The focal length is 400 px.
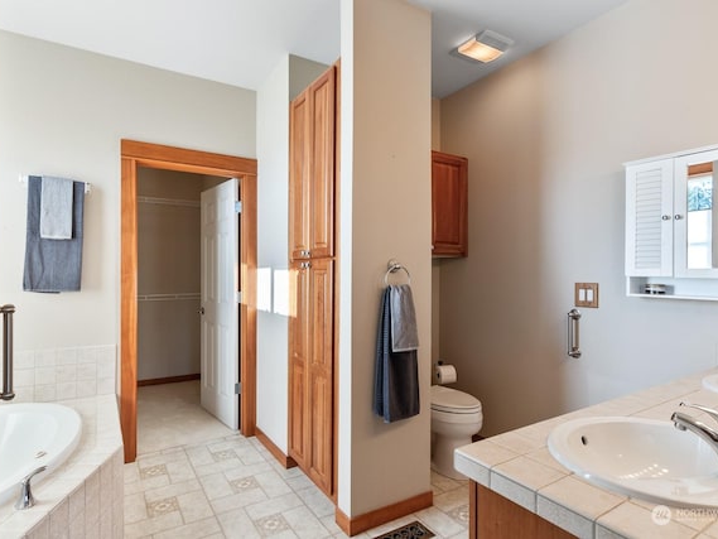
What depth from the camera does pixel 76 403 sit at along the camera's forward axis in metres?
2.45

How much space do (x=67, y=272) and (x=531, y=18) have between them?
313 cm

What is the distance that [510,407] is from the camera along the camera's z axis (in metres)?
2.75

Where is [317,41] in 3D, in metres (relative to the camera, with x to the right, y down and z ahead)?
(-0.26, -1.42, 2.51)

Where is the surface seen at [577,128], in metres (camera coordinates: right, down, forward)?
(1.27, -0.82, 2.39)

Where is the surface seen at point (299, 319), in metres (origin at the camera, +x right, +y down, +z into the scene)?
(-0.37, 0.32, 2.53)

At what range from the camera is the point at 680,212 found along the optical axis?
189cm

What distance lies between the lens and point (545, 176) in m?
2.56

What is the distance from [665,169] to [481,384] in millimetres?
1724

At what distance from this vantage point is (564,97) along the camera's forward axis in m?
2.45

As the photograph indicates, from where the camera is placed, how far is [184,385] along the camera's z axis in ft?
14.8

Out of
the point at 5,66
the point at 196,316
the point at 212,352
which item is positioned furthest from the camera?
the point at 196,316

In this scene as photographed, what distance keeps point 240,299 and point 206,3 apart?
197 cm

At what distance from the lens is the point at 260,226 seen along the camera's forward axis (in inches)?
122

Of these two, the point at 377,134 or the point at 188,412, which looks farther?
the point at 188,412

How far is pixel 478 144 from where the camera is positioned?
2972mm

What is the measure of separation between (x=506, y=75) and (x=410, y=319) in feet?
6.27

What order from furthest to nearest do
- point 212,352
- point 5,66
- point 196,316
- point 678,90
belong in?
point 196,316, point 212,352, point 5,66, point 678,90

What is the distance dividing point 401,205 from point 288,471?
182 centimetres

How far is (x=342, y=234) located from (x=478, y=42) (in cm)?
147

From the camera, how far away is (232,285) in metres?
3.24

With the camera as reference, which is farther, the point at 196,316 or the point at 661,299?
the point at 196,316

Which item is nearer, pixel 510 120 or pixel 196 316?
pixel 510 120
